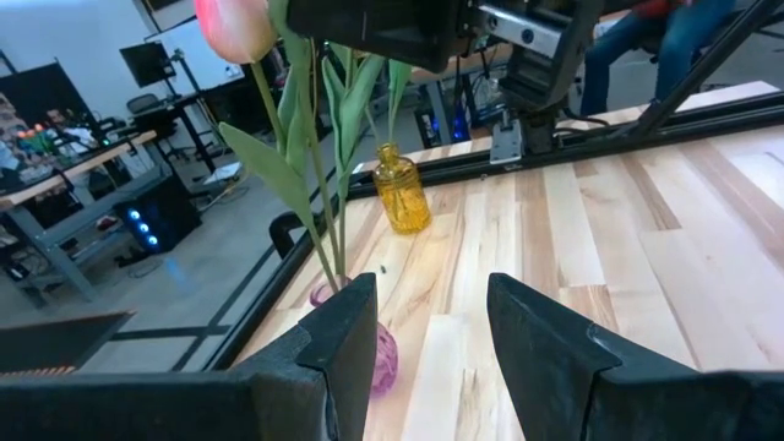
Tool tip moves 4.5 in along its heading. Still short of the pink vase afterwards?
yes
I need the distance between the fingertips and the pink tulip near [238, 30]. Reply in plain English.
The separation between the fingertips and the pink tulip near [238, 30] measures 5.9 in.
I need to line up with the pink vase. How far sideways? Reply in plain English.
The side-to-side move that centers the gripper on the pink vase is 0.8 in to the left.
